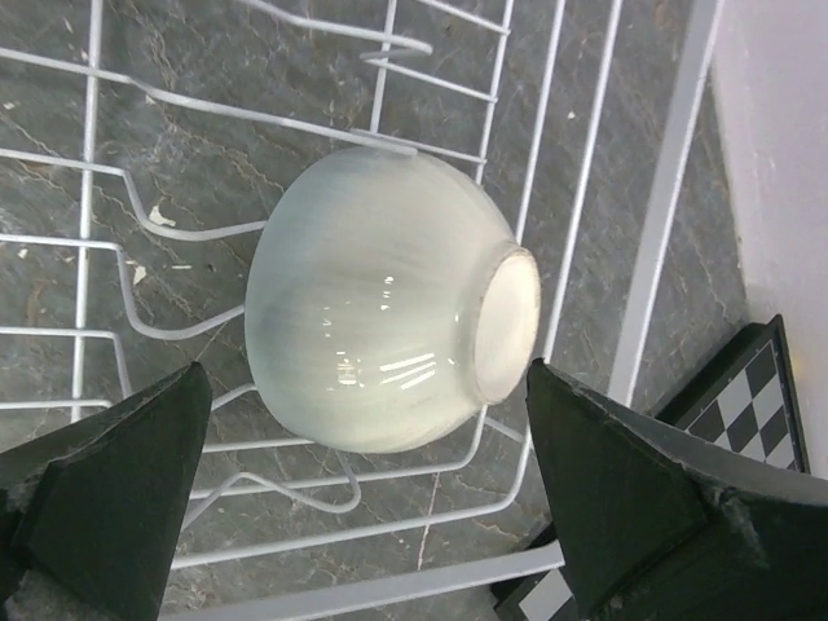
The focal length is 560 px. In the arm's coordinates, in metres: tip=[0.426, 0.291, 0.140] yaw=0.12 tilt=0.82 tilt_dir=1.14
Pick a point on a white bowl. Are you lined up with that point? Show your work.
White bowl: pixel (392, 294)
Where the gripper would land if it went straight down: (330, 354)
Offset right in the picture ≈ 0.019 m
Offset up in the picture ≈ 0.018 m
Picture right, in the arm's axes = (cos(yaw), sin(yaw)) = (cos(0.12), sin(0.12)) = (0.993, 0.120)
Picture up, in the arm's axes = (-sin(yaw), cos(yaw)) = (-0.120, 0.993)
Move = offset right × picture right + offset up × picture up = 0.019 × (0.993, 0.120) + 0.018 × (-0.120, 0.993) = (0.017, 0.020) m
New position = tip + move = (0.426, 0.291) + (0.017, 0.020) = (0.443, 0.311) m
Length of the move = √(0.017² + 0.020²) = 0.026 m
Lined up (within 0.02 m)? 0.026 ≥ 0.02, so no
